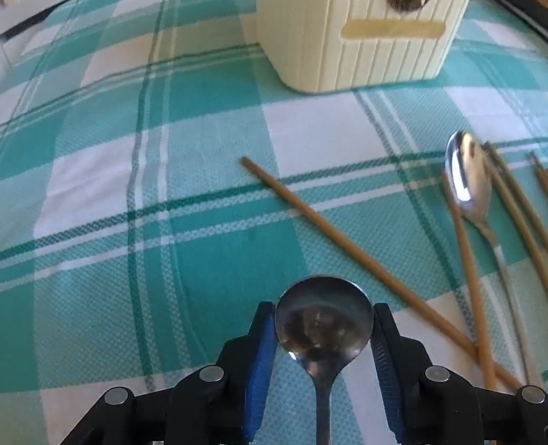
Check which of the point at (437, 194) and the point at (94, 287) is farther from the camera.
the point at (437, 194)

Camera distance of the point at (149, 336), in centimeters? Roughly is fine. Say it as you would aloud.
sixteen centimetres

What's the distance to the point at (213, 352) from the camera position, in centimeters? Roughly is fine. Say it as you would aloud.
fifteen centimetres

